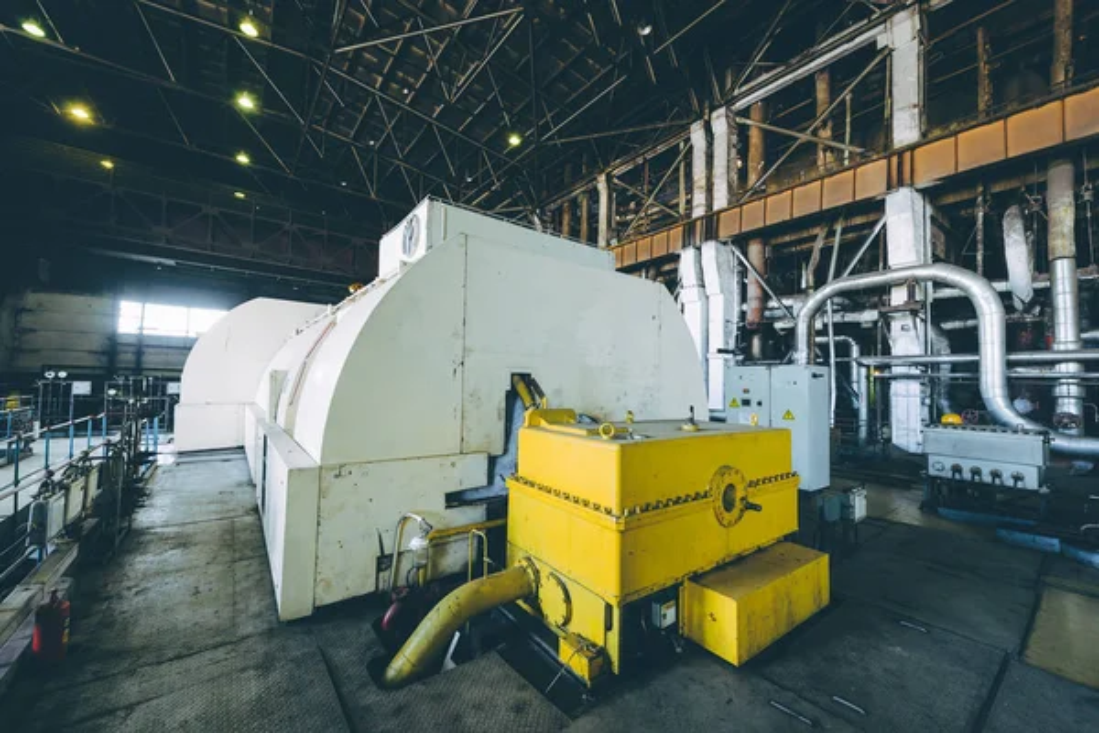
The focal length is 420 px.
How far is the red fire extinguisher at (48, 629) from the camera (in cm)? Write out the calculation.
Opposite edges: (57, 589), (47, 660)
Actual span ~ 38.6 cm
Span in the image = sqrt((57 - 47)**2 + (660 - 589)**2) = 72 px
Depth = focal length * actual span / span in the image = 420 * 38.6 / 72 = 225.2 cm
